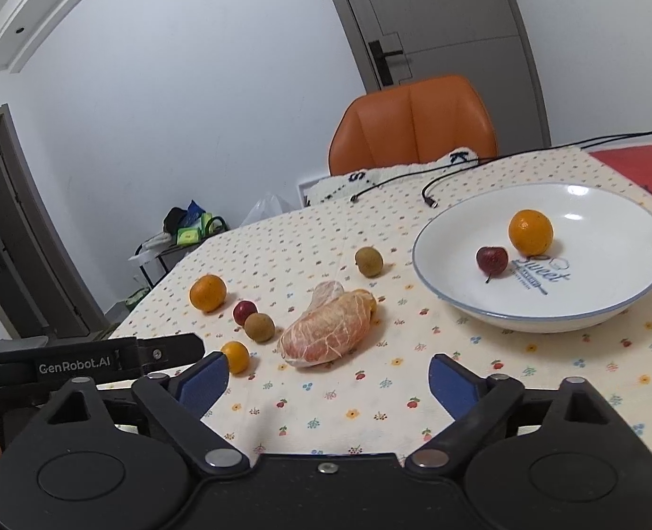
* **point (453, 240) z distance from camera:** 0.295 m.
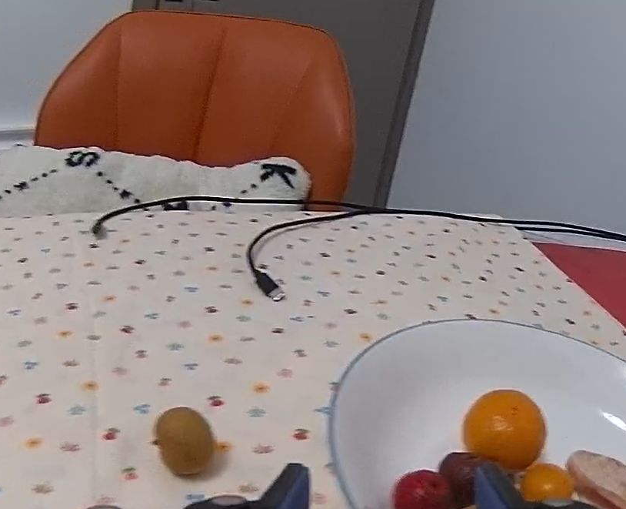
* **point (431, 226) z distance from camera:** 0.533 m.
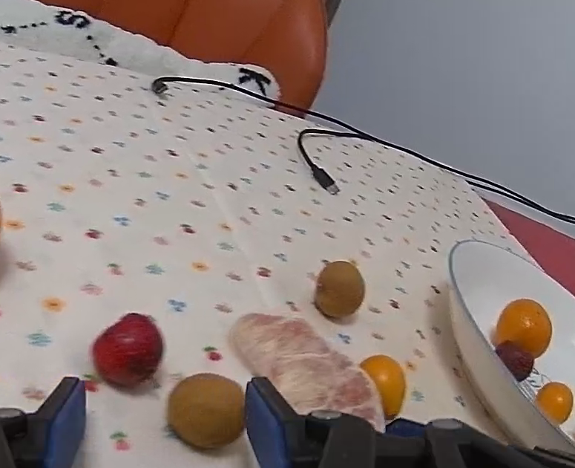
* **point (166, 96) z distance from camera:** 0.442 m.
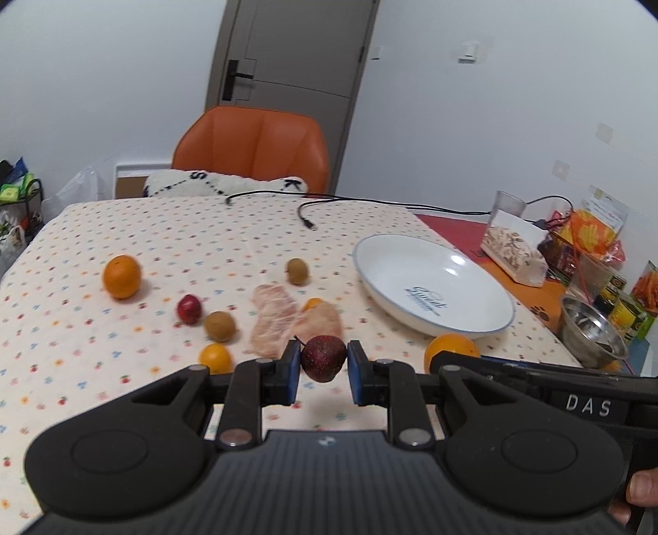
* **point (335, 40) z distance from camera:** 1.408 m.
